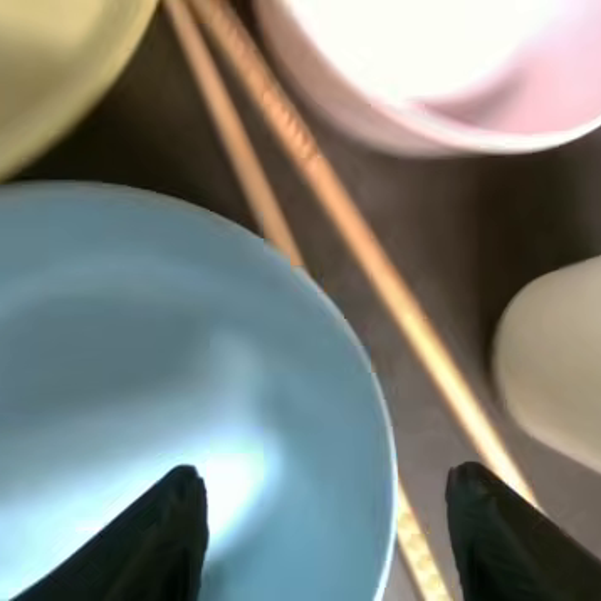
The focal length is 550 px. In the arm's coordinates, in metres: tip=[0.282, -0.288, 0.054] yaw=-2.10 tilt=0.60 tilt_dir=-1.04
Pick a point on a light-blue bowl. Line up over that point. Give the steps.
Light-blue bowl: at (32, 400)
Spot straight below the gripper: (257, 439)
Gap right in the picture ≈ -0.054 m
Gap up in the picture ≈ 0.011 m
Picture right, in the arm's axes = (cos(yaw), sin(yaw)) = (cos(-2.10), sin(-2.10)) = (-0.505, -0.863)
Picture up, in the arm's axes = (-sin(yaw), cos(yaw)) = (0.863, -0.505)
Move = gap right × picture right + gap up × picture up = -0.054 × (-0.505, -0.863) + 0.011 × (0.863, -0.505) = (0.037, 0.041) m
Goal = tip + move = (0.282, -0.288) + (0.037, 0.041) = (0.319, -0.247) m
Length of the move = √(0.037² + 0.041²) = 0.055 m
Lined up to begin with (within 0.02 m)? 0.055 ≥ 0.02, so no
